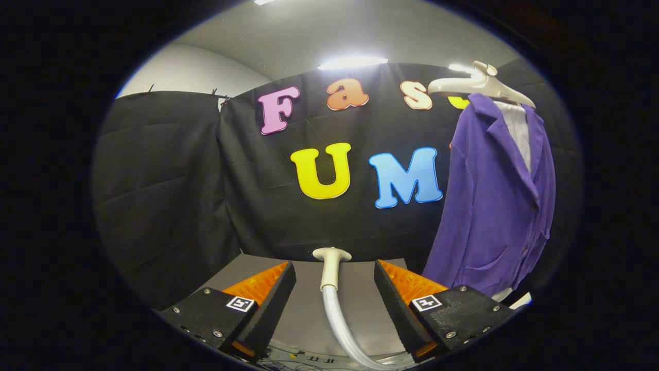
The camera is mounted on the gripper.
Give the depth of the grey tabletop located at 309,309 relative to the camera. Roughly is fine. Don't use digits. Twenty-five centimetres
which is deeper point 376,192 or point 446,201 Point 376,192
Along the viewing direction, how far away is point 336,70? Roughly is fine. Don't use digits. Seventy-four centimetres
Estimate depth: point 379,118. Roughly is fine. Don't use digits. Seventy-four centimetres
need distance point 376,192 to the grey tabletop located at 309,309
Roughly is fine. Don't use digits. Sixty-five centimetres
